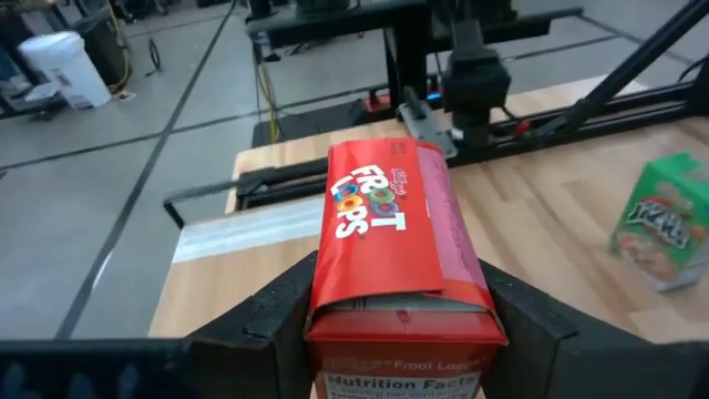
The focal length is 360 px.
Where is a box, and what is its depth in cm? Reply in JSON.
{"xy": [404, 334], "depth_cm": 7.0}
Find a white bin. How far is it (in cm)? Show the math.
Location: (58, 55)
Endpoints: (54, 82), (85, 53)
Span in the image = sqrt((85 - 54)^2 + (82 - 53)^2) = 42 px
Actual span: about 36.8 cm
Depth = focal length * actual span / span in the image = 360 * 36.8 / 42 = 315.4 cm
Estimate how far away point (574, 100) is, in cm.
64.1
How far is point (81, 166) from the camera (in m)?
2.515
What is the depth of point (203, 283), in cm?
27.1
